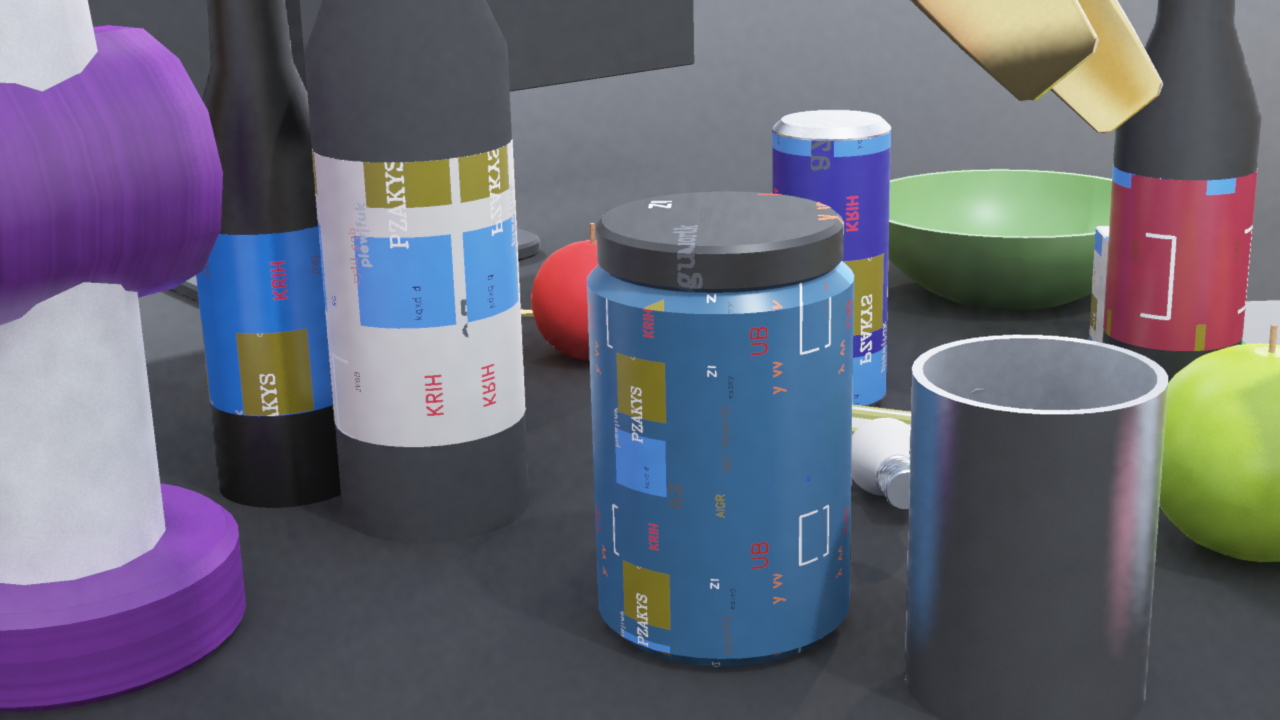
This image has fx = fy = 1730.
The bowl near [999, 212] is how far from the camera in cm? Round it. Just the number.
105
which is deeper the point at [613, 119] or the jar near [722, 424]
point at [613, 119]
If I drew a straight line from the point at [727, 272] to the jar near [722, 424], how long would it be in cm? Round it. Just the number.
5
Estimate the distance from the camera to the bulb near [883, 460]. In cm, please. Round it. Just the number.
68
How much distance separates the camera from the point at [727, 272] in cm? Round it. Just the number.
53
